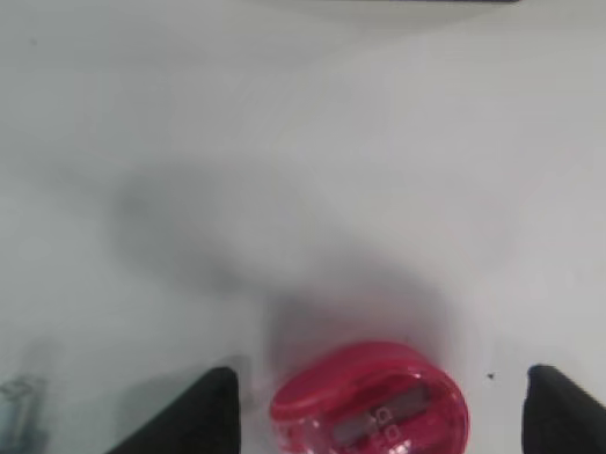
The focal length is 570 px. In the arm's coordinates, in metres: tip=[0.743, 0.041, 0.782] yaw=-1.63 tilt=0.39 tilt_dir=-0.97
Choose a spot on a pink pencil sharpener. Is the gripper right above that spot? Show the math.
Pink pencil sharpener: pixel (371, 437)
Going straight down, the gripper lands at: (382, 408)
Offset right in the picture ≈ -0.003 m
Offset up in the picture ≈ -0.006 m
Picture right, in the arm's axes = (cos(yaw), sin(yaw)) = (cos(-1.63), sin(-1.63)) = (-0.059, -0.998)
Picture up, in the arm's axes = (-sin(yaw), cos(yaw)) = (0.998, -0.059)
Move = offset right × picture right + offset up × picture up = -0.003 × (-0.059, -0.998) + (-0.006) × (0.998, -0.059) = (-0.006, 0.003) m
Target = tip + move = (0.743, 0.041) + (-0.006, 0.003) = (0.737, 0.044) m
Length of the move = √((-0.006)² + 0.003²) = 0.007 m
Lined up (within 0.02 m)? 0.007 < 0.02, so yes
